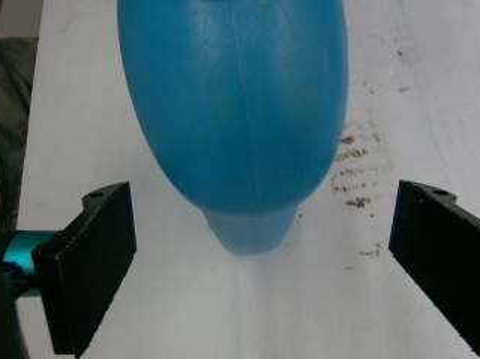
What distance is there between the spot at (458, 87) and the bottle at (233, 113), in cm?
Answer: about 24.7cm
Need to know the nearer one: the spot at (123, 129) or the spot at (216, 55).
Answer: the spot at (216, 55)
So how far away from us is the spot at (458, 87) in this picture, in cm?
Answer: about 24.5cm
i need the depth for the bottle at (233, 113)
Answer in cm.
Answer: about 6.6cm
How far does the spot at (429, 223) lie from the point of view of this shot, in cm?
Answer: about 8.8cm
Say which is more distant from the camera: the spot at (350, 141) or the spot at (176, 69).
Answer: the spot at (350, 141)
